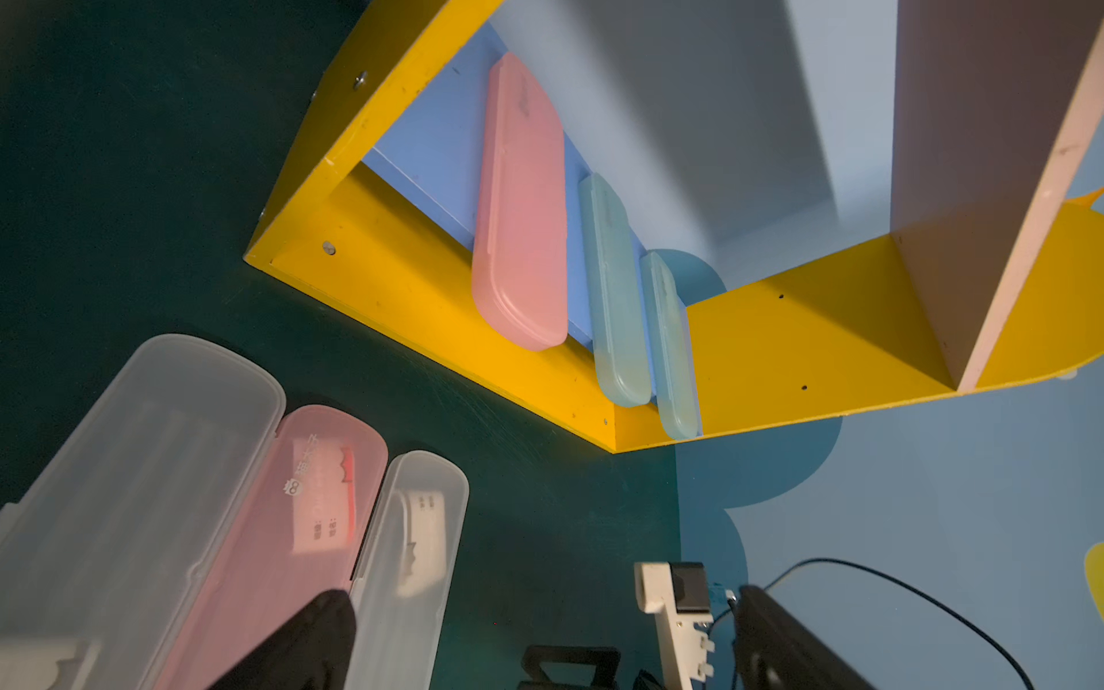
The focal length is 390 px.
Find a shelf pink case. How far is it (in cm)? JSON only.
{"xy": [519, 262], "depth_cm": 22.7}
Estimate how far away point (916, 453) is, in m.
0.64
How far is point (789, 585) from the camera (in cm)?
67.9
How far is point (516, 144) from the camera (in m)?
0.25
